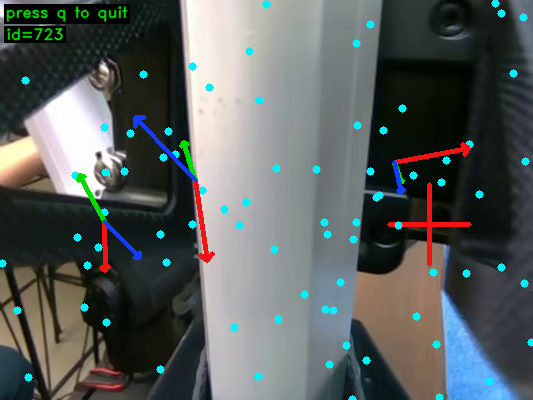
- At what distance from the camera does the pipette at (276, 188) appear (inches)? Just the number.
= 2.3
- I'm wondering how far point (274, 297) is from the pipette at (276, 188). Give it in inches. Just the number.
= 0.6
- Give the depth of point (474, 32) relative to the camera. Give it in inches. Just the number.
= 3.4
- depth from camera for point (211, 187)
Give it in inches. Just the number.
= 2.4
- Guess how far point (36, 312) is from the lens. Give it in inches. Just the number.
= 63.6
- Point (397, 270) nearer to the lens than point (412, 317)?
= No
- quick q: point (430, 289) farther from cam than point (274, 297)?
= Yes
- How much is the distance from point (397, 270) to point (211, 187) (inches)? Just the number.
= 22.0
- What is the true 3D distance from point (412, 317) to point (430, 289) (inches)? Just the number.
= 2.3
